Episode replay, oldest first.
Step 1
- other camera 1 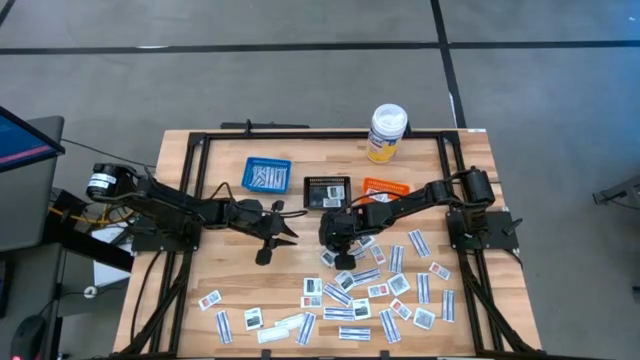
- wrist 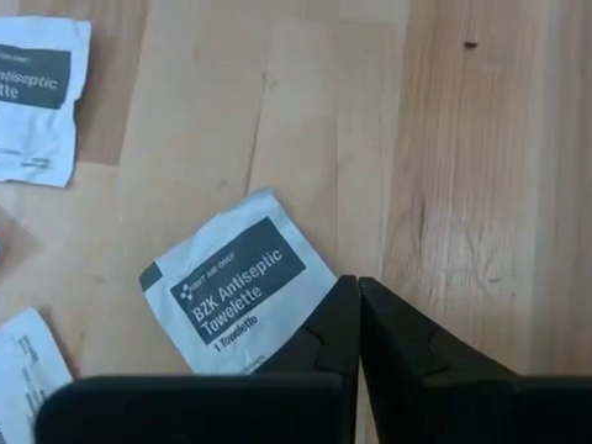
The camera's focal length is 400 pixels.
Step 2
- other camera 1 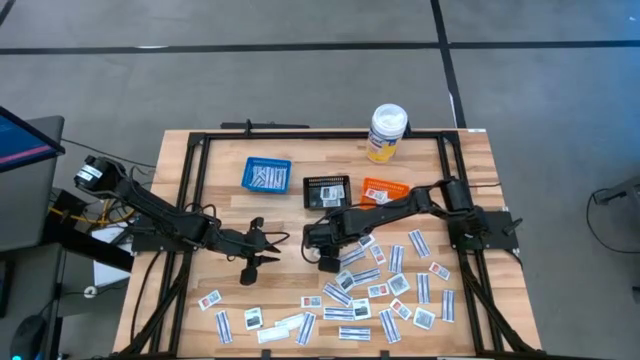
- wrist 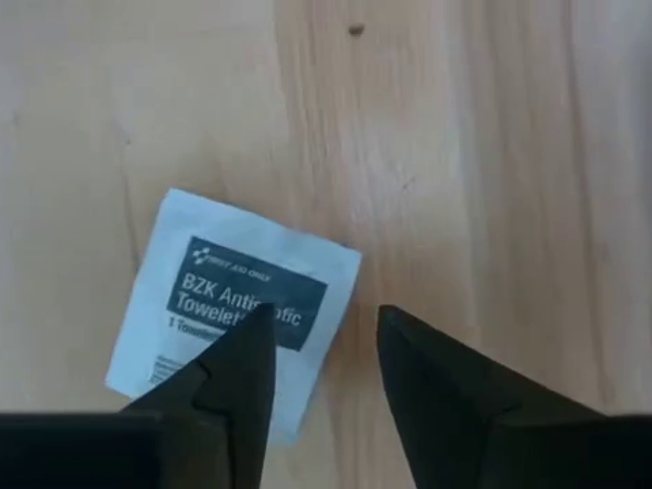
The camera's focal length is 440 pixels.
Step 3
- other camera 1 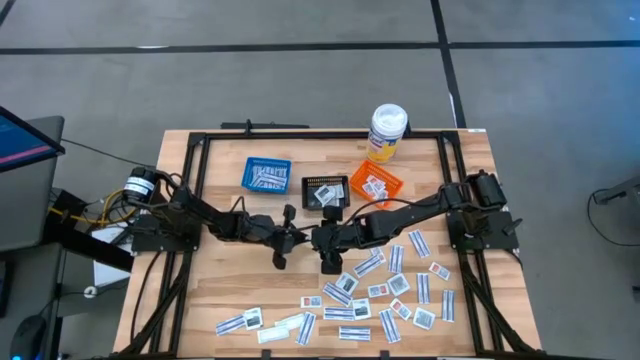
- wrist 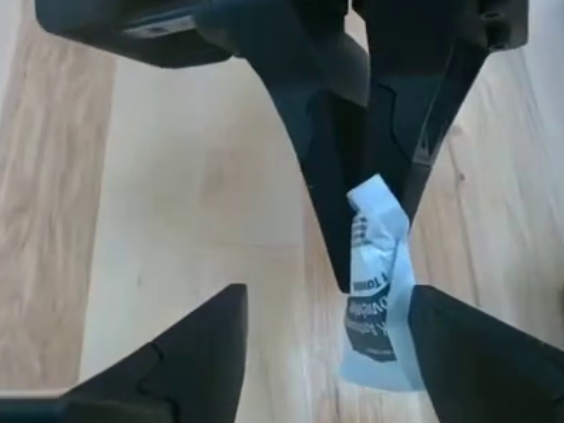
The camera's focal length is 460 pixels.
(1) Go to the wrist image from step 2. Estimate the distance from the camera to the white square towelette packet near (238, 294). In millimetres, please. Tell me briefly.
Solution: About 112 millimeters.
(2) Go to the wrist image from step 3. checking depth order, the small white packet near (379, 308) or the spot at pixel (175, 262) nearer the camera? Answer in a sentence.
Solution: The small white packet near (379, 308) is closer to the camera.
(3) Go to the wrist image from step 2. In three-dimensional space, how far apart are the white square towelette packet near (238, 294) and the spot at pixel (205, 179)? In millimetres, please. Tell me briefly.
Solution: Just about 30 millimeters.
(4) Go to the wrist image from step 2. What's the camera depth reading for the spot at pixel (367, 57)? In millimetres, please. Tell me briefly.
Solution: 114 millimeters or so.
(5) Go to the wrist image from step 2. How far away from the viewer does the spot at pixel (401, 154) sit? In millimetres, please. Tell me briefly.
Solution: 117 millimeters from the camera.
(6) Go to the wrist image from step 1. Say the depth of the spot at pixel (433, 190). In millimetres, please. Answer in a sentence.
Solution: I'd say 119 millimeters.
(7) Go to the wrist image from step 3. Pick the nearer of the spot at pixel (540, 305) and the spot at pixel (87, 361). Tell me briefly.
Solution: The spot at pixel (87, 361).
